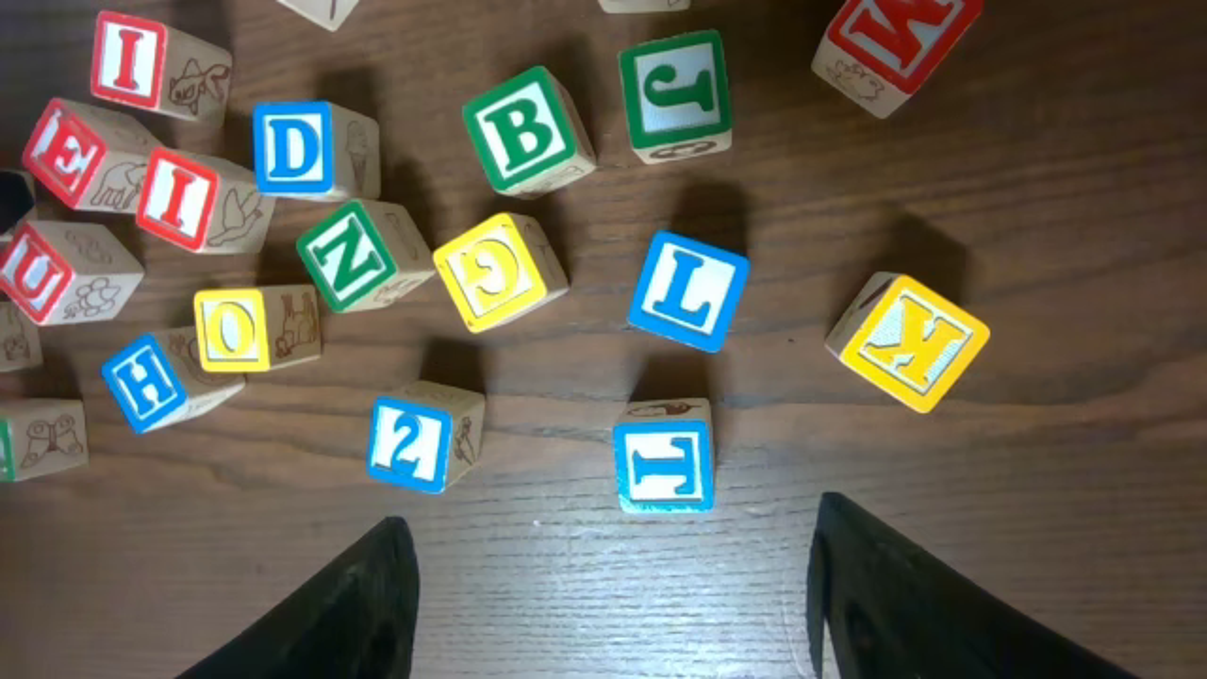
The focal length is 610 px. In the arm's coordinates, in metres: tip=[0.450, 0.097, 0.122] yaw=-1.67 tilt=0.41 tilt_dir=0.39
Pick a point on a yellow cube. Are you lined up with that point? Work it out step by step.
Yellow cube: pixel (496, 263)
Spot straight below the gripper: (663, 428)
Gap right in the image ≈ -0.053 m
Gap up in the image ≈ 0.051 m
Image right, in the arm's axes = (cos(yaw), sin(yaw)) = (cos(-1.67), sin(-1.67)) = (-0.099, -0.995)
Image up, in the arm's axes = (-sin(yaw), cos(yaw)) = (0.995, -0.099)
Move = gap right · image right + gap up · image up = -0.053 · (-0.099, -0.995) + 0.051 · (0.995, -0.099) = (0.056, 0.048) m
New position = tip + move = (0.450, 0.097) + (0.056, 0.048) = (0.506, 0.145) m
Distance to move = √(0.056² + 0.048²) = 0.074 m
Lined up (within 0.02 m)? 0.074 ≥ 0.02, so no
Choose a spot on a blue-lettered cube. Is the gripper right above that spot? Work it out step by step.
Blue-lettered cube: pixel (693, 274)
Spot straight below the gripper: (663, 428)
Gap right in the image ≈ 0.008 m
Gap up in the image ≈ 0.047 m
Image right, in the arm's axes = (cos(yaw), sin(yaw)) = (cos(-1.67), sin(-1.67)) = (-0.099, -0.995)
Image up, in the arm's axes = (-sin(yaw), cos(yaw)) = (0.995, -0.099)
Move = gap right · image right + gap up · image up = 0.008 · (-0.099, -0.995) + 0.047 · (0.995, -0.099) = (0.046, -0.013) m
New position = tip + move = (0.450, 0.097) + (0.046, -0.013) = (0.496, 0.084) m
Distance to move = √(0.046² + (-0.013)²) = 0.048 m
Lined up (within 0.02 m)? 0.048 ≥ 0.02, so no
